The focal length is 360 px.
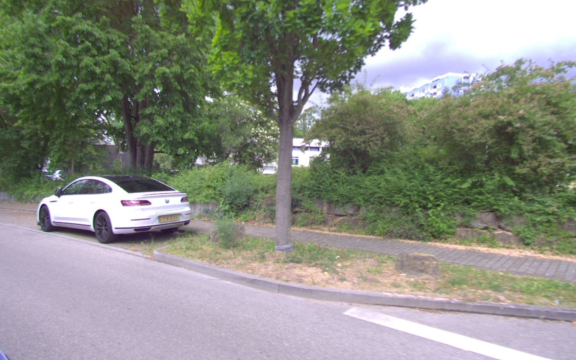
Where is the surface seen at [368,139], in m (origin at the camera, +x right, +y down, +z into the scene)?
(1.87, -0.92, 8.50)

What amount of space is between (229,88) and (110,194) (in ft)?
13.4

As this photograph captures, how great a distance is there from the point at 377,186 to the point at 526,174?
283 centimetres

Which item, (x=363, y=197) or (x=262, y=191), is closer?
(x=363, y=197)

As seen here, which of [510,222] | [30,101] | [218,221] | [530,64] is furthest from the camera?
[30,101]

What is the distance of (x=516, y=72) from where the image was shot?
712 cm

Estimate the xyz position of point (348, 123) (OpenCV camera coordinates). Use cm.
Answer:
(155, -142, 939)

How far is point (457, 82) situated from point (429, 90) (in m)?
0.67

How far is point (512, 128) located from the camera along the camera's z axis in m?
6.52

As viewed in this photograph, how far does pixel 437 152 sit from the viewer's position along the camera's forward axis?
26.1ft

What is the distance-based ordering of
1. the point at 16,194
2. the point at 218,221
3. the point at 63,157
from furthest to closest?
1. the point at 16,194
2. the point at 63,157
3. the point at 218,221

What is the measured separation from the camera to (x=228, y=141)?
13.6 m

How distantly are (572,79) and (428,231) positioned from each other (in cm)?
350

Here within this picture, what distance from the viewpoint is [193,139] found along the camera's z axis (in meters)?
13.2

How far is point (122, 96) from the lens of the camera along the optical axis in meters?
11.7

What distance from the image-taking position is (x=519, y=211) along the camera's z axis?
652cm

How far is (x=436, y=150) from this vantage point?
7.77 metres

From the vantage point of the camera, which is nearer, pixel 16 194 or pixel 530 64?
pixel 530 64

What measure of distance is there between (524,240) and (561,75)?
286cm

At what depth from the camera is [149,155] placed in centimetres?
1794

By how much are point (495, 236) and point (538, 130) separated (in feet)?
6.21

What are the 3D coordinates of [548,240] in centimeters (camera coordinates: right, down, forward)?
(426, 96, 612)
